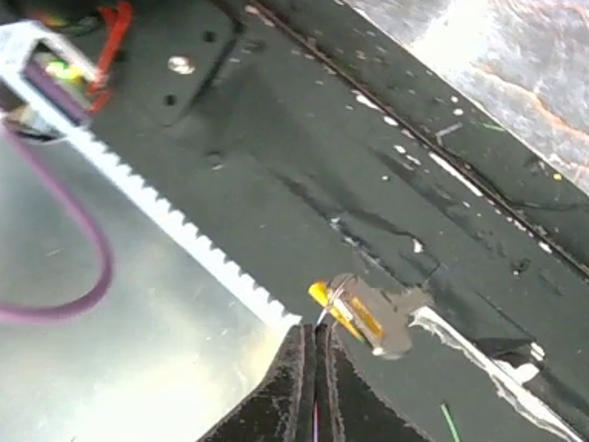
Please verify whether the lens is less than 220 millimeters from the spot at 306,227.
No.

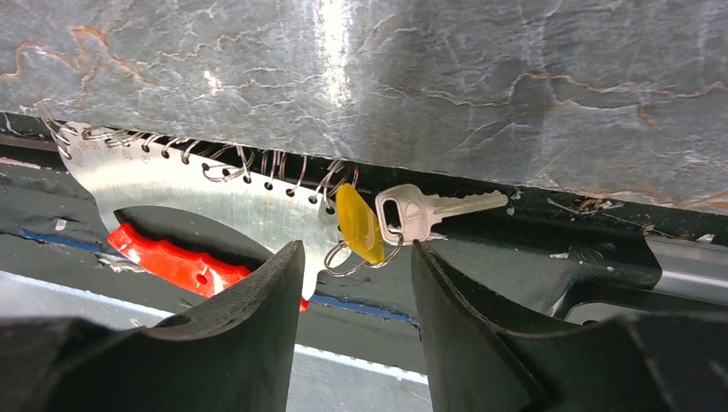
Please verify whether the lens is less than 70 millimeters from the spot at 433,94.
No.

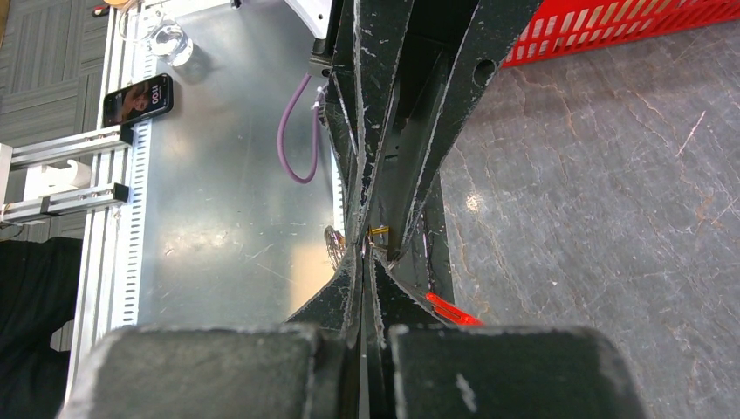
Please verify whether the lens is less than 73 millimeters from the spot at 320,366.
Yes.

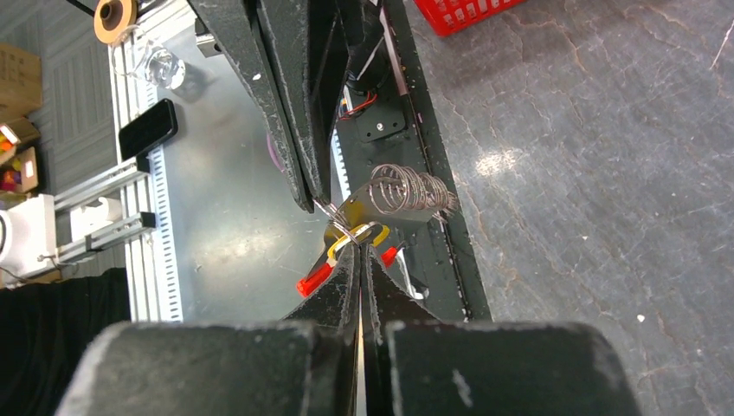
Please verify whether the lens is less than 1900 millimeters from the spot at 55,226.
Yes.

